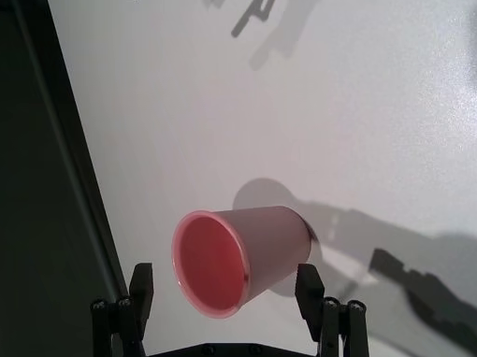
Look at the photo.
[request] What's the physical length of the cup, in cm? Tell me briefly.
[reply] I make the cup about 9.4 cm.
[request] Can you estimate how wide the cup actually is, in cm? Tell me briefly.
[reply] It's about 5.8 cm across.
